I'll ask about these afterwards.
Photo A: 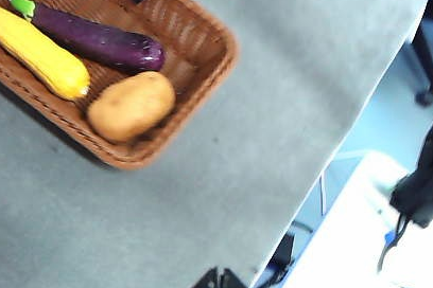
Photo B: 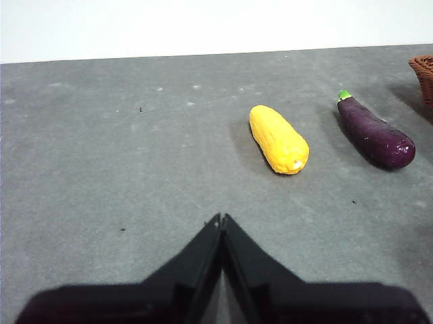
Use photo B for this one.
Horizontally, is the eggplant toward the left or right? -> right
